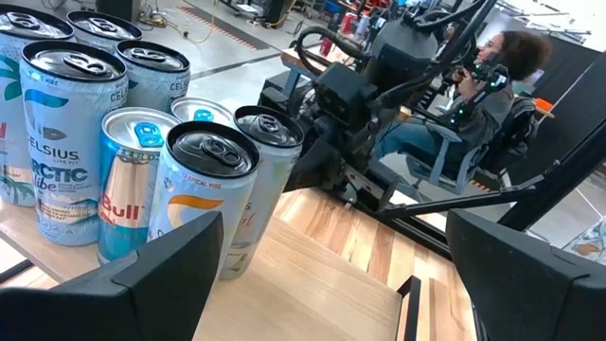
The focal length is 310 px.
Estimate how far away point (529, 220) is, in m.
0.609
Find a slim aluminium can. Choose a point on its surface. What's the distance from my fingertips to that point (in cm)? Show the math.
Where the fingertips would meet: pixel (333, 226), depth ~ 11.0 cm
Slim aluminium can: pixel (209, 155), depth ~ 17.3 cm
Forward = object depth - fingertip depth = 17.3 - 11.0 = 6.3 cm
Right of the fingertips ~ -6.4 cm
Down from the fingertips ~ -2.9 cm
Total distance = sqrt(forward**2 + right**2 + down**2) = sqrt(6.3**2 + (-6.4)**2 + (-2.9)**2) = 9.4 cm
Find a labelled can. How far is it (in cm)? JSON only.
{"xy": [74, 81], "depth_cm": 17.8}
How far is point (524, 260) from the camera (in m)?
0.072
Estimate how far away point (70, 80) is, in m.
0.177
